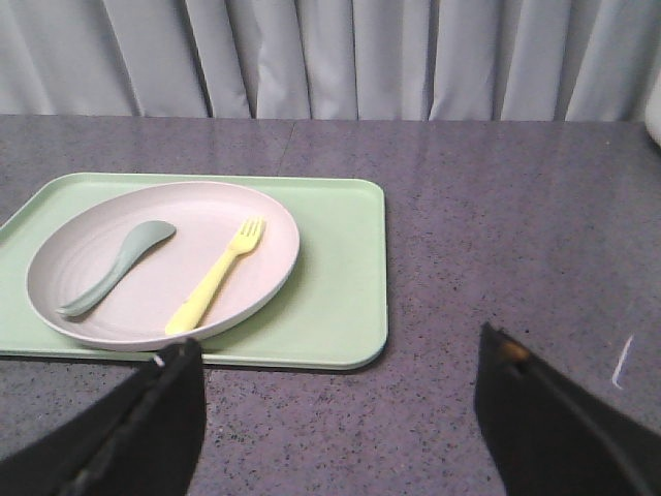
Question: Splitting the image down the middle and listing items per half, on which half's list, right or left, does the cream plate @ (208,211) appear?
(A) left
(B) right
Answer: (A) left

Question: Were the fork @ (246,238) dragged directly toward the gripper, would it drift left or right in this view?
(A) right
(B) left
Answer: (A) right

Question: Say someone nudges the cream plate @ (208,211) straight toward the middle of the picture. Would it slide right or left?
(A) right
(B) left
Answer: (A) right

